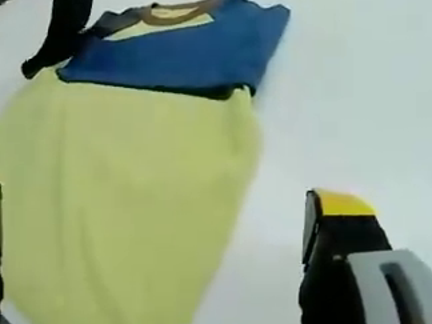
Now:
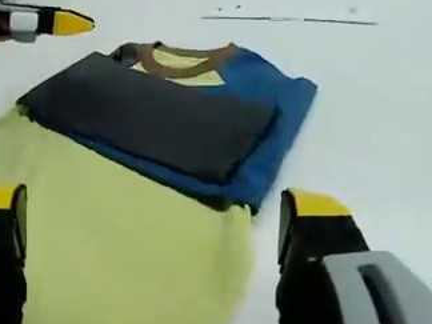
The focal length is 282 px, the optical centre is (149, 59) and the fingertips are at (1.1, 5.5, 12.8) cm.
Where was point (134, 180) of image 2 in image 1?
[146, 98]
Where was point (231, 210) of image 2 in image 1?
[233, 95]
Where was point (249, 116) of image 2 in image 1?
[237, 36]
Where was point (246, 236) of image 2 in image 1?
[247, 115]
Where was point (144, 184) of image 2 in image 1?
[156, 98]
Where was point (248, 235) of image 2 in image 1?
[250, 113]
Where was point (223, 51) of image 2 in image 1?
out of view
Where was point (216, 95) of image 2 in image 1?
[208, 28]
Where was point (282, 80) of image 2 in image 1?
[261, 11]
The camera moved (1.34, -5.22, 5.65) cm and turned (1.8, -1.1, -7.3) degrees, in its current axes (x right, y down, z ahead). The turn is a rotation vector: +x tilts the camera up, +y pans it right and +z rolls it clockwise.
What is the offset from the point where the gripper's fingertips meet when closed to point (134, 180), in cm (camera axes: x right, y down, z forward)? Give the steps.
Match in image 1: (146, 98)
Lens distortion: too large to triangulate
Estimated depth: about 21.4 cm
Right of the camera: about -1.3 cm
Down from the camera: about 9.8 cm
From the fingertips = (right, down, depth) - fingertips = (-1.3, 9.8, 21.4) - (1.1, 5.5, 12.8) = (-2.4, 4.3, 8.6) cm
If I closed now, would that point be between the fingertips? no
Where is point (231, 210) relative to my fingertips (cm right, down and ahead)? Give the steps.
Match in image 1: (233, 95)
Lens distortion: too large to triangulate
Estimated depth: about 16.1 cm
Right of the camera: about 5.4 cm
Down from the camera: about 9.9 cm
From the fingertips = (right, down, depth) - fingertips = (5.4, 9.9, 16.1) - (1.1, 5.5, 12.8) = (4.3, 4.4, 3.3) cm
If I closed now, would that point be between the fingertips? no
